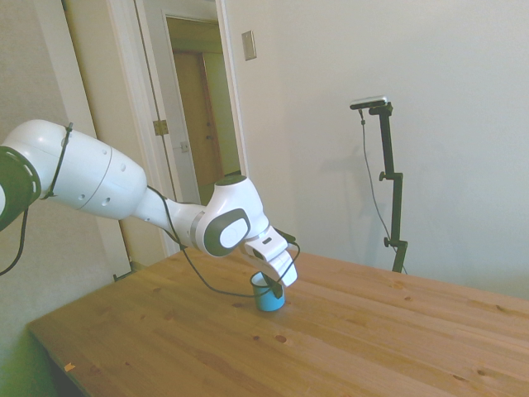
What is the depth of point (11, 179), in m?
0.357
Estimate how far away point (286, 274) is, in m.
0.701
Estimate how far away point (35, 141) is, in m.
0.412
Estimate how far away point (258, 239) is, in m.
0.713
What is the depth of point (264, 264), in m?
0.752
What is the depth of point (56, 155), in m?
0.424
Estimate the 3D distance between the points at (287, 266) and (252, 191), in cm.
17.7
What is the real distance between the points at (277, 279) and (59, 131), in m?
0.503
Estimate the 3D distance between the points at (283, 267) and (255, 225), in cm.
10.7
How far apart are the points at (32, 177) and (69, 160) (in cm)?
5.2
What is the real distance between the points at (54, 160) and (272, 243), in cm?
42.7
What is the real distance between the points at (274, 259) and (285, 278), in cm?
4.8
